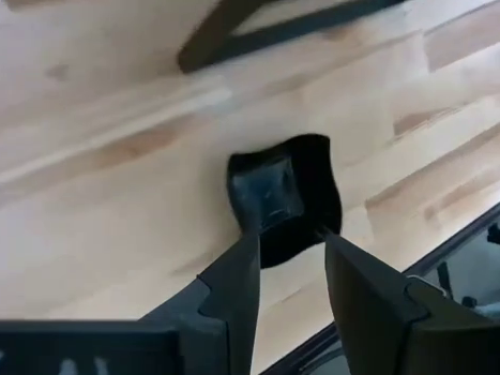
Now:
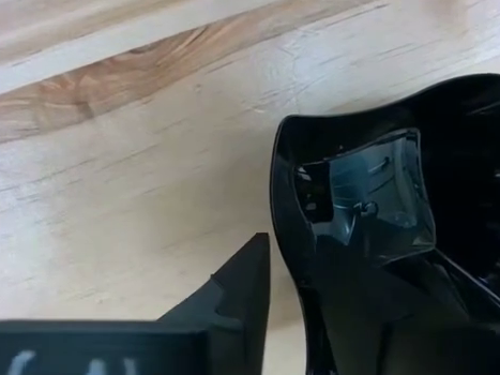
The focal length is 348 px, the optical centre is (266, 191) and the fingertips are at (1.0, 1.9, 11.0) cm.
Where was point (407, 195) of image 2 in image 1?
[284, 187]
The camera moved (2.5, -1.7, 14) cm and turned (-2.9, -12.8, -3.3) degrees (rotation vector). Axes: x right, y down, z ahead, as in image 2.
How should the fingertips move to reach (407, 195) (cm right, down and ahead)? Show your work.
In image 1: (284, 187)
Lens distortion: small
Without the rotation = (284, 187) rotated by (2.9, 12.8, 3.3) degrees = (365, 172)
Parallax in x = 365 − 407 = -42 px
Pixels from centre = 365 − 266 = 99 px
Depth = (focal length × move right − pixels from centre × move ahead) / parallax = (348 × 2.5 − 99 × 14) / (-42) = (870 − 1386) / (-42) = -516 / (-42) = 12.3 cm
Right of the camera = (x − centre x) × depth / focal length = (407 − 266) × 12.3 / 348 = 5.0 cm
Down from the camera = (y − centre y) × depth / focal length = (195 − 191) × 12.3 / 348 = 0.1 cm
Offset = (right, down, depth) − fingertips = (5.0, 0.1, 12.3) − (1.0, 1.9, 11.0) = (4.0, -1.8, 1.3) cm
Between the fingers? no
